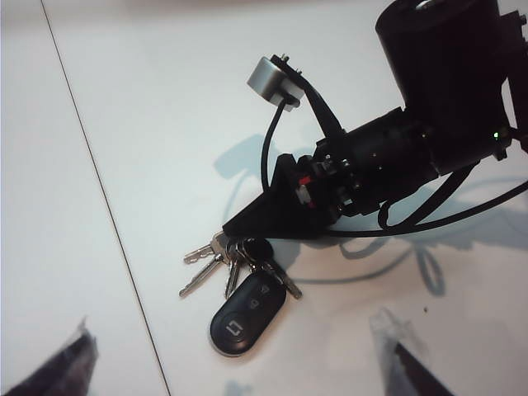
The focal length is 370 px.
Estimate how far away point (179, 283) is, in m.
0.29
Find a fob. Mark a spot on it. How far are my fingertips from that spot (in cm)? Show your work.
Where the fingertips would meet: pixel (234, 349), depth ≈ 9.5 cm
Fob: pixel (246, 313), depth ≈ 27.3 cm
Ahead = object depth − fingertip depth = 27.3 − 9.5 = 17.8 cm
Right of the fingertips ≈ -0.9 cm
Down from the fingertips ≈ 4.6 cm
Distance = √(ahead² + right² + down²) = √(17.8² + (-0.9)² + 4.6²) = 18.4 cm
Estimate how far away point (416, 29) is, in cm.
18.6
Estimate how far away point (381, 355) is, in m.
0.29
